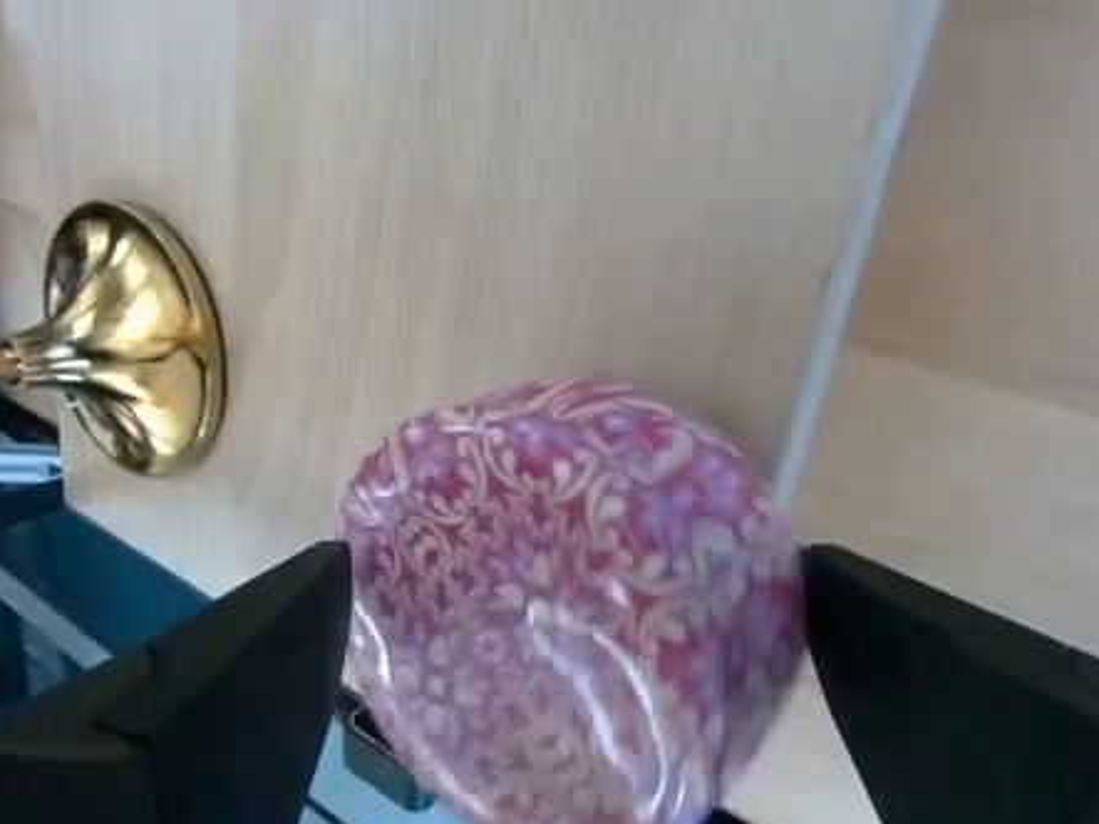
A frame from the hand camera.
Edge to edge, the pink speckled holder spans 2.4 inches.
